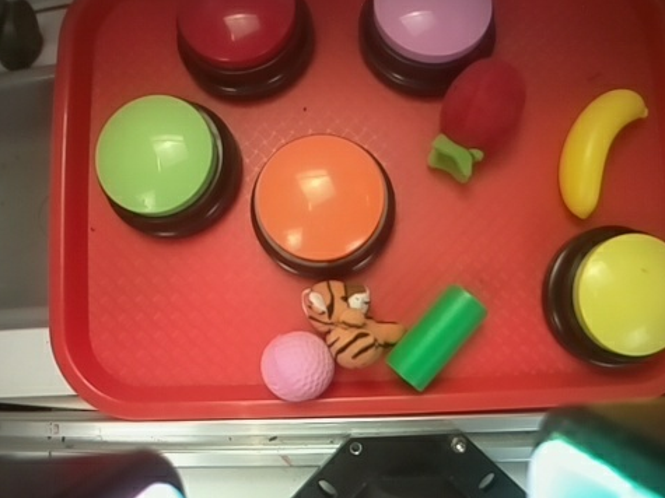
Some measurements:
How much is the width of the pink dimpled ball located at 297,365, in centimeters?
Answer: Just about 4 centimeters.
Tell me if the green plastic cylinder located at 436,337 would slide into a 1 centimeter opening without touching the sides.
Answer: No.
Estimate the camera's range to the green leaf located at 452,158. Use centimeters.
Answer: That's 27 centimeters.
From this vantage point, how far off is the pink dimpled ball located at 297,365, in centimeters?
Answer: The camera is 26 centimeters from the pink dimpled ball located at 297,365.
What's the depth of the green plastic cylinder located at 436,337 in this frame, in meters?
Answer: 0.26 meters, roughly.
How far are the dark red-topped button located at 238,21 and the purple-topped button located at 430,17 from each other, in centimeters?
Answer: Around 11 centimeters.
